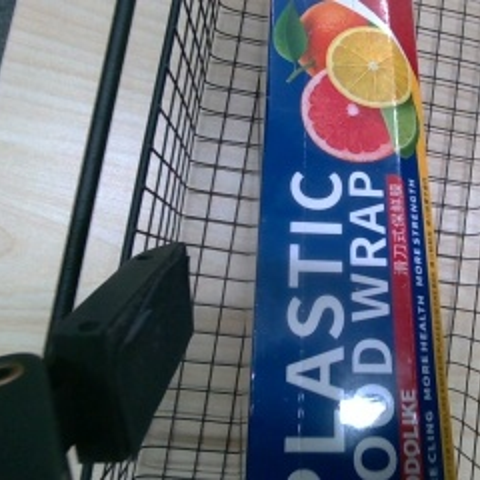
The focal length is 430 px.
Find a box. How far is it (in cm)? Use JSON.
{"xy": [351, 405], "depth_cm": 9.9}
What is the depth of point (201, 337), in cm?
19.7
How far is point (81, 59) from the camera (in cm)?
19.6
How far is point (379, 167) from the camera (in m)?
0.119
